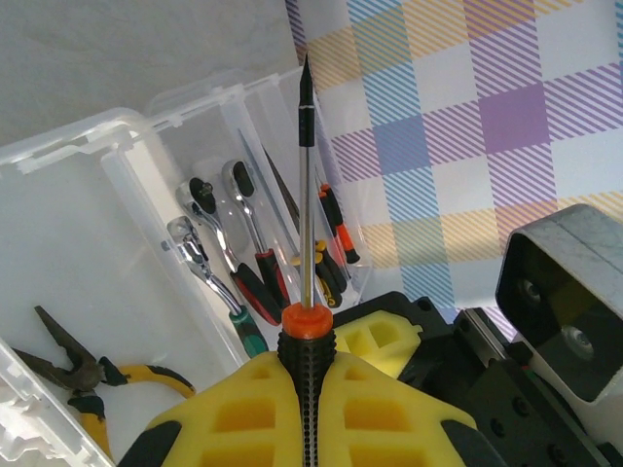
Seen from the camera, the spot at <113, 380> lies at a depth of 28.1cm.
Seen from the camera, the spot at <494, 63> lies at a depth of 57.7cm.
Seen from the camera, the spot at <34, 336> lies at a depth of 24.7cm.
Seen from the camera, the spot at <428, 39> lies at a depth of 60.8cm.
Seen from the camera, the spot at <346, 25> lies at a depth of 65.8cm.
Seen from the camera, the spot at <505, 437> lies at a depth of 13.5cm.
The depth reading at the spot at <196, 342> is 36.7cm.
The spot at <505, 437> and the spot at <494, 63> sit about 59.5cm from each other.
